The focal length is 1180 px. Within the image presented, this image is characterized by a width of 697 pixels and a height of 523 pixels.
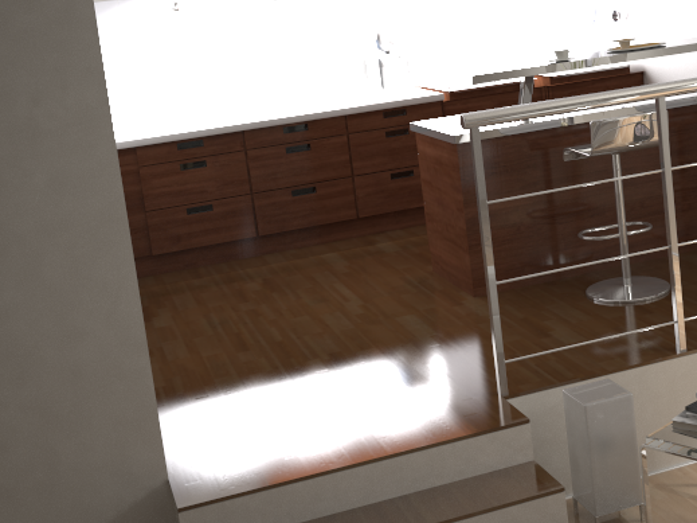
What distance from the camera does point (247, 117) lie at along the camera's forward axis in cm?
714

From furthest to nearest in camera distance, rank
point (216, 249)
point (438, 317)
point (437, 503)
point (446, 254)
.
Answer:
point (216, 249)
point (446, 254)
point (438, 317)
point (437, 503)

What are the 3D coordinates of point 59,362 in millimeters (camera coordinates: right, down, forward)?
(-910, 312, 3906)

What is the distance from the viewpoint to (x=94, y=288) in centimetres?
389

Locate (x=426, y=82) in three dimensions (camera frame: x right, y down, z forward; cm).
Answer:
(52, -119, 777)

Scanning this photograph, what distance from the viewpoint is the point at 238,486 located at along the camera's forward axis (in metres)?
3.93

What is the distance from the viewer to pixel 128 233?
3875 millimetres

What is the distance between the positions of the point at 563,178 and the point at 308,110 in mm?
2012

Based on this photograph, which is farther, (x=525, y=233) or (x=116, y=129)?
(x=116, y=129)

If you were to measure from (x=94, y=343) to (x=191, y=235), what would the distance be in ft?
10.0

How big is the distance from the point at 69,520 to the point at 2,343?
0.63m

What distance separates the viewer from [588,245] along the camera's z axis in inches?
226

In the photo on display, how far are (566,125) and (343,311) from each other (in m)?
1.39

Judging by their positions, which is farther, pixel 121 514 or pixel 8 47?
pixel 121 514

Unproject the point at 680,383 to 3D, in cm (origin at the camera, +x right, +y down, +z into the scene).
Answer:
(129, 48, 453)

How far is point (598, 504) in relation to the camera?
4160 millimetres

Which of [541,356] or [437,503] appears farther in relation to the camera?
[541,356]

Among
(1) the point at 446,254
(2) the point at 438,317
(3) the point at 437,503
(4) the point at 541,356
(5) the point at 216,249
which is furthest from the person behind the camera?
(5) the point at 216,249

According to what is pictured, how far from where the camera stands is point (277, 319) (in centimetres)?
574

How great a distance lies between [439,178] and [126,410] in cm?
233

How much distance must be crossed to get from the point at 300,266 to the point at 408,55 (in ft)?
6.02

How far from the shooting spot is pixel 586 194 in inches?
223

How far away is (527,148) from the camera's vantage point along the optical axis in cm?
555
